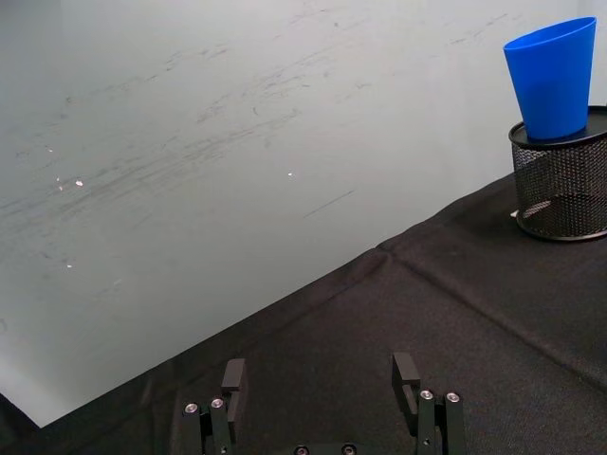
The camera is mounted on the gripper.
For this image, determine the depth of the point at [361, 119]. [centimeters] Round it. It's about 72 centimeters away.
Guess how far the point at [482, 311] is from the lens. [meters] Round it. About 0.31 meters from the camera.
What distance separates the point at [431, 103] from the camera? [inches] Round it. It's about 30 inches away.
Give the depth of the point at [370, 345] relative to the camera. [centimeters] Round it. I'd say 32 centimeters.
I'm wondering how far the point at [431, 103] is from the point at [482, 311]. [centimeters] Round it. 57 centimeters
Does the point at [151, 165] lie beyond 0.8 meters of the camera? nope
